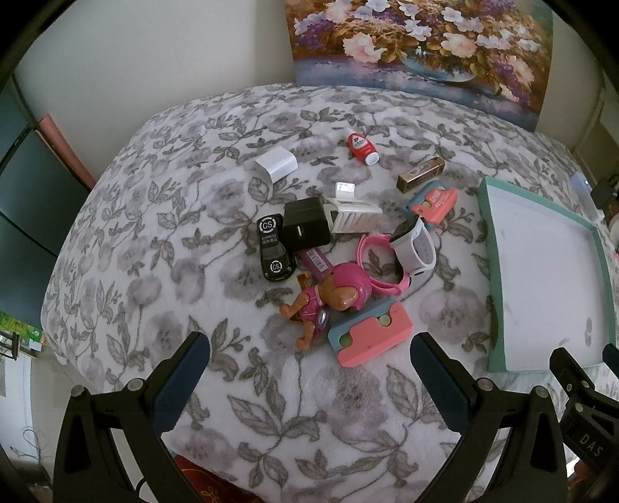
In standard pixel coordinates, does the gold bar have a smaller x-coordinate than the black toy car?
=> No
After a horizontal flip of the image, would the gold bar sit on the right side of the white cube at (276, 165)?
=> No
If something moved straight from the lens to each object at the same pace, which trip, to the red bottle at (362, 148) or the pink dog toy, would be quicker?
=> The pink dog toy
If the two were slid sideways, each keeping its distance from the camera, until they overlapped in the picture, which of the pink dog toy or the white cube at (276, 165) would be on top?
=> The pink dog toy
